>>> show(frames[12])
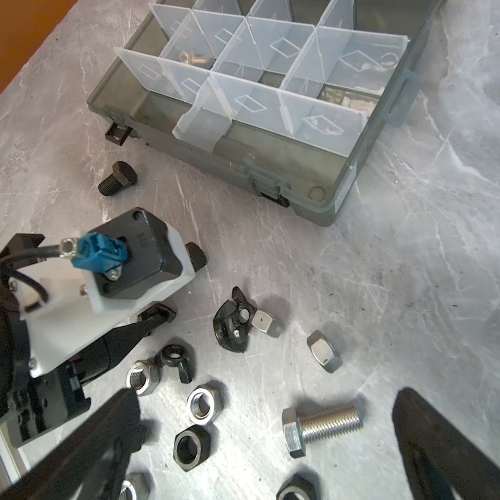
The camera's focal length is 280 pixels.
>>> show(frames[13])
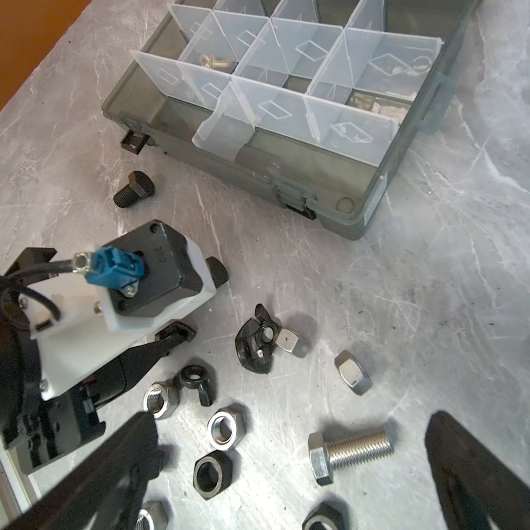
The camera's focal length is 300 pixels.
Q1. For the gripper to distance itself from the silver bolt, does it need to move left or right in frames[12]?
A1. left

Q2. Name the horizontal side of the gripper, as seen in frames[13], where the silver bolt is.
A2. right

